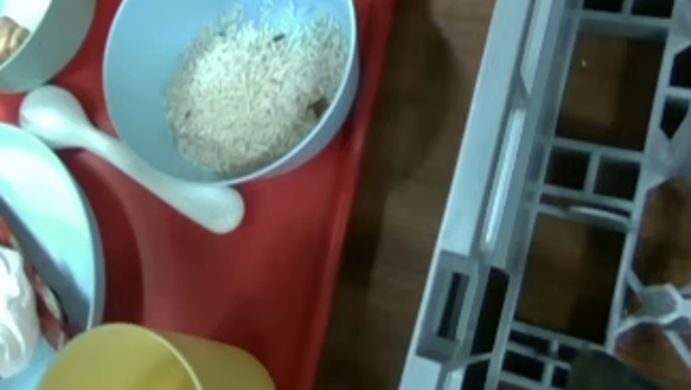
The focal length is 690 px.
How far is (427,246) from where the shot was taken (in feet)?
0.972

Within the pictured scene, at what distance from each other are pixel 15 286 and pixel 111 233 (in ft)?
0.168

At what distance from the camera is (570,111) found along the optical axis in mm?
281

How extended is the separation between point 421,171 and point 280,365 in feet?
0.339

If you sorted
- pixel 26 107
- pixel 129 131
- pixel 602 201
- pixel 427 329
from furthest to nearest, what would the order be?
pixel 26 107 → pixel 129 131 → pixel 602 201 → pixel 427 329

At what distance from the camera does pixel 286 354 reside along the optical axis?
305mm

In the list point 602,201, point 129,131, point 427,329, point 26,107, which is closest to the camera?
point 427,329

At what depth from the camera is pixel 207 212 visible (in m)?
0.314

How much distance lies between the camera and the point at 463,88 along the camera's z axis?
0.302 meters

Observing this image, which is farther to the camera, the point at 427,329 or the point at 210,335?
the point at 210,335

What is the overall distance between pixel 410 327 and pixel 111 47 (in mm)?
179

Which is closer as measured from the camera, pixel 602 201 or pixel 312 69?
pixel 602 201

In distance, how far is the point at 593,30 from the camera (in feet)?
0.922

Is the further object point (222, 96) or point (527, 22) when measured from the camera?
point (222, 96)

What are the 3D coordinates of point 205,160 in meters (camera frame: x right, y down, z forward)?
(-0.064, -0.016, 0.311)

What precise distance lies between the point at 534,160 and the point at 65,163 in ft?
0.791

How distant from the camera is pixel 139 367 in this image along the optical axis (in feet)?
0.889

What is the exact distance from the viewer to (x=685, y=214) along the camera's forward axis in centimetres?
26.2

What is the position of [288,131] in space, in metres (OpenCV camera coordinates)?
(-0.025, -0.028, 0.302)

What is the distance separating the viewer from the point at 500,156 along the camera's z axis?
21.4cm

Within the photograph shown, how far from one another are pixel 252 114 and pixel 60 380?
5.35 inches

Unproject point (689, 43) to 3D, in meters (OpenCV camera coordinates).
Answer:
(0.126, -0.056, 0.261)

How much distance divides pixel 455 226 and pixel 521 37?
0.187 feet
